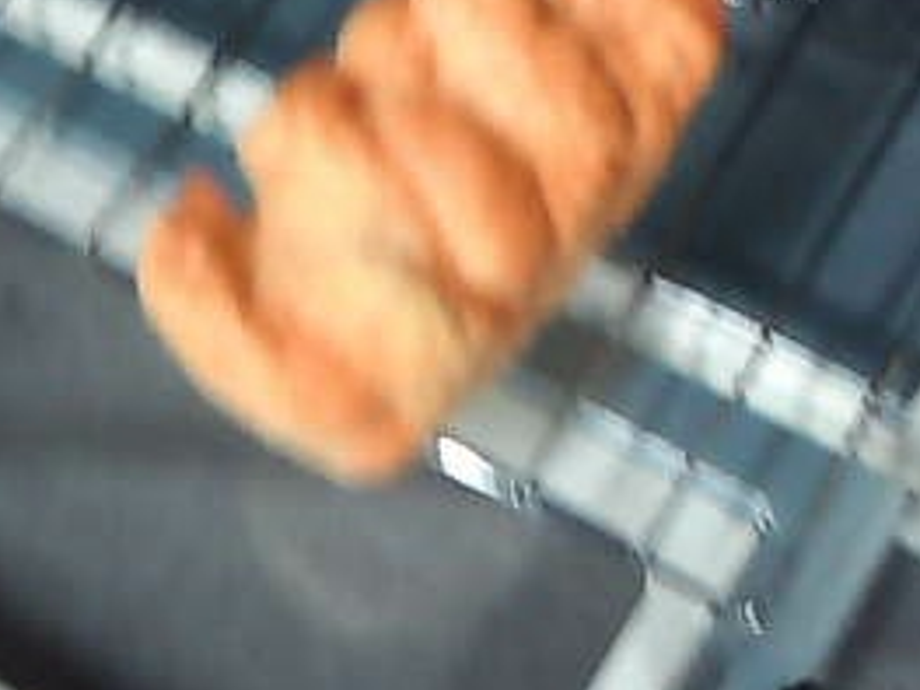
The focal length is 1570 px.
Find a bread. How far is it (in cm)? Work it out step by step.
Position in the image: (491, 120)
Edge pixels: (331, 61), (567, 290)
Size in the image = √((567 - 331)² + (290 - 61)²) = 329 px
True size ≈ 5.4 cm
Distance = focal length · true size / size in the image = 1570 · 5.4 / 329 = 25.8 cm
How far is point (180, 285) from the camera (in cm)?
24.3
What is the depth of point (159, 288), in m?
0.245
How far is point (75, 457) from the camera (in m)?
0.359
